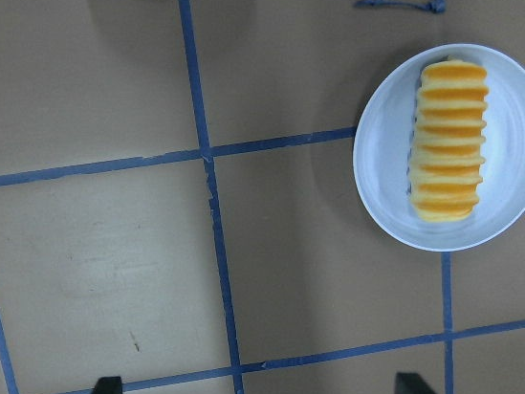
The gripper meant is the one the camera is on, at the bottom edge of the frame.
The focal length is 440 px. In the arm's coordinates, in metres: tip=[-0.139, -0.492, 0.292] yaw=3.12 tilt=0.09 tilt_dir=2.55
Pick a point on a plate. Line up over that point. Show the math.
Plate: at (383, 136)
Spot straight below the gripper: (214, 234)
Offset right in the picture ≈ 0.172 m
Offset up in the picture ≈ 0.096 m
Picture right, in the arm's axes = (cos(yaw), sin(yaw)) = (cos(3.12), sin(3.12)) = (-1.000, 0.022)
Picture up, in the arm's axes = (-sin(yaw), cos(yaw)) = (-0.022, -1.000)
Move = offset right × picture right + offset up × picture up = 0.172 × (-1.000, 0.022) + 0.096 × (-0.022, -1.000) = (-0.174, -0.092) m
Goal = tip + move = (-0.139, -0.492) + (-0.174, -0.092) = (-0.313, -0.584) m
Length of the move = √((-0.174)² + (-0.092)²) = 0.197 m
Lined up before the move (within 0.02 m)? 0.197 ≥ 0.02, so no
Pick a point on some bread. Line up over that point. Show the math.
Bread: at (445, 161)
Spot straight below the gripper: (214, 234)
Offset right in the picture ≈ 0.214 m
Offset up in the picture ≈ 0.071 m
Picture right, in the arm's axes = (cos(yaw), sin(yaw)) = (cos(3.12), sin(3.12)) = (-1.000, 0.022)
Picture up, in the arm's axes = (-sin(yaw), cos(yaw)) = (-0.022, -1.000)
Move = offset right × picture right + offset up × picture up = 0.214 × (-1.000, 0.022) + 0.071 × (-0.022, -1.000) = (-0.216, -0.066) m
Goal = tip + move = (-0.139, -0.492) + (-0.216, -0.066) = (-0.355, -0.558) m
Length of the move = √((-0.216)² + (-0.066)²) = 0.226 m
Lined up before the move (within 0.02 m)? 0.226 ≥ 0.02, so no
